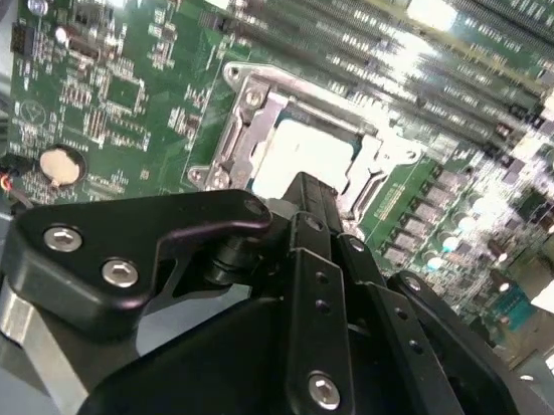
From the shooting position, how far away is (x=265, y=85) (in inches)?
7.20

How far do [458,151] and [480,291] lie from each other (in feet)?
0.319

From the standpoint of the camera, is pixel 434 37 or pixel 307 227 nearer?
pixel 307 227

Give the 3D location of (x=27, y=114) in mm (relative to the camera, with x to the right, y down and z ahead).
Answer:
(-125, -47, 200)

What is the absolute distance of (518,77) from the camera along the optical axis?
0.179 metres

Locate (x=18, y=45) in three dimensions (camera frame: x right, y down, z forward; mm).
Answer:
(-116, -73, 181)

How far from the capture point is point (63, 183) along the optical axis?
0.693ft

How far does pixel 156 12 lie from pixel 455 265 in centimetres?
20.6

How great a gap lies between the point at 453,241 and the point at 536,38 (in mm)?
103

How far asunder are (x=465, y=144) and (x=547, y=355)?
5.04 inches

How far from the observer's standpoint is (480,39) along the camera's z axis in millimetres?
173

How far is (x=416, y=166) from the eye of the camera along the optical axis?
0.667ft

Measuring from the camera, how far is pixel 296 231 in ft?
0.380

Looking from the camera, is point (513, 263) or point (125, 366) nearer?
point (125, 366)

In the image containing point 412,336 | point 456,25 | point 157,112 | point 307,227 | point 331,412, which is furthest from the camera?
point 157,112

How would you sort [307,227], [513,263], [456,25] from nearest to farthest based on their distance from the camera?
1. [307,227]
2. [456,25]
3. [513,263]

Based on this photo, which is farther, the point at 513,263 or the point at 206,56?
the point at 513,263

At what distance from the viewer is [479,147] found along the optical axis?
192 millimetres

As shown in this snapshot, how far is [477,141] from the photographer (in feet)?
0.627

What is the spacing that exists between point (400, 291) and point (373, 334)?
1.11 inches

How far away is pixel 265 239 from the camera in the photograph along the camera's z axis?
0.114 metres

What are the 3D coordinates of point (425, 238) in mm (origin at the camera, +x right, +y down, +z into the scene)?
(84, 18, 224)

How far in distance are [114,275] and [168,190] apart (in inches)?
5.93
